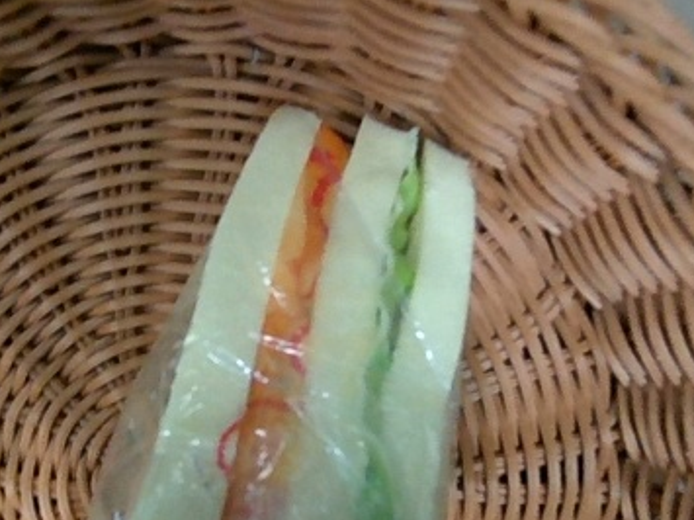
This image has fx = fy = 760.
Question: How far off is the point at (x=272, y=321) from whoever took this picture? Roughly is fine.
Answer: Estimated at 5 inches.

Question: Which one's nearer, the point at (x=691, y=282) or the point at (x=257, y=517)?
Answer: The point at (x=257, y=517) is in front.

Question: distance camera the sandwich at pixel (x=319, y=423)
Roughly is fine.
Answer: It's roughly 5 inches from the lens.

